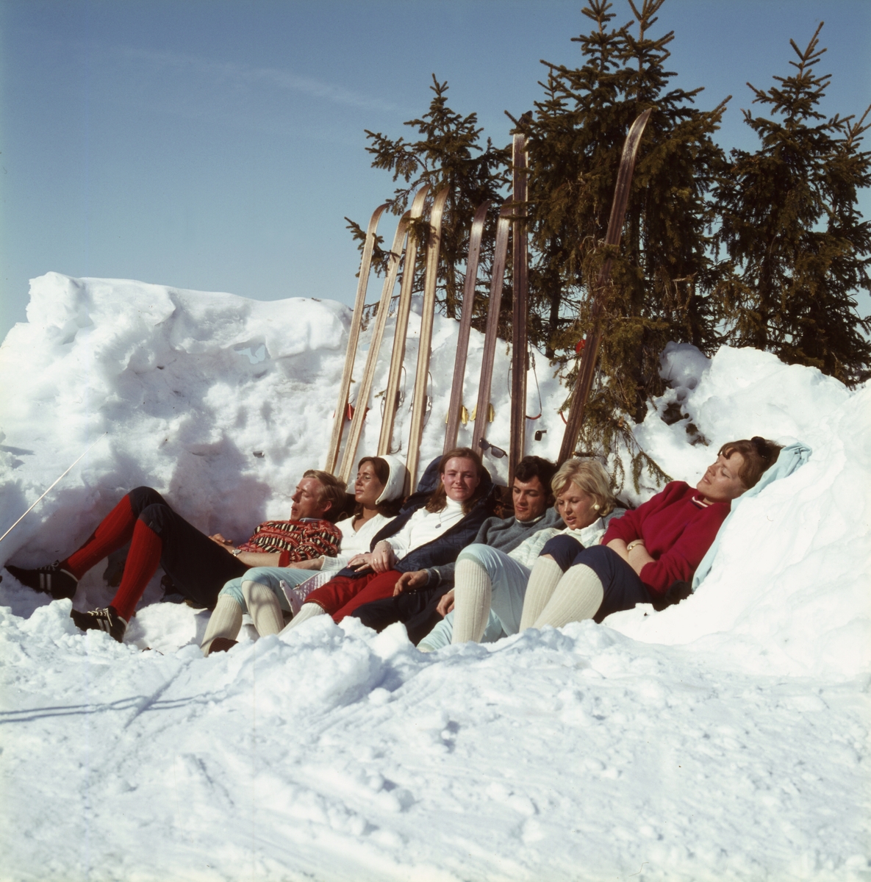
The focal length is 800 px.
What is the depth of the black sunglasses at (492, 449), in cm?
463.3
